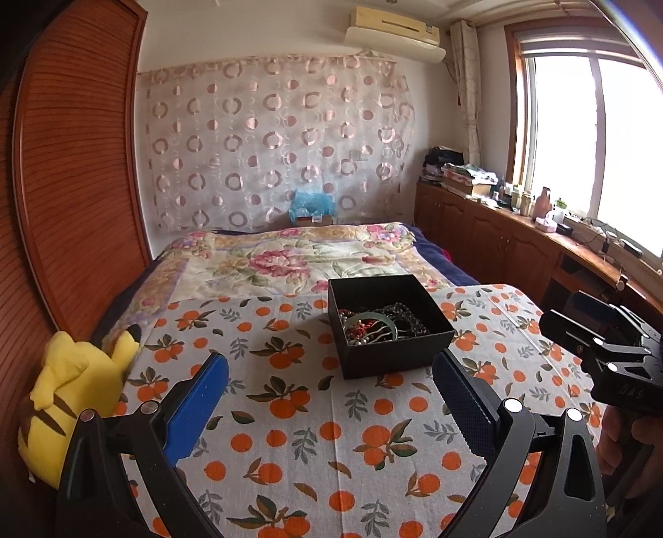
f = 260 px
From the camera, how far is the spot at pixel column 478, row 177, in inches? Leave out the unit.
57.9

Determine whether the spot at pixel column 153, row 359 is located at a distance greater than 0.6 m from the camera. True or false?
false

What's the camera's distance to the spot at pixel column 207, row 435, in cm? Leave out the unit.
19.7

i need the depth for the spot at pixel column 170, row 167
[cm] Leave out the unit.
161.6

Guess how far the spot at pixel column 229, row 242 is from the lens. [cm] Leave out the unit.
130.6

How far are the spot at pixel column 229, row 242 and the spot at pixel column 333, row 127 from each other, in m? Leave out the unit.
1.273

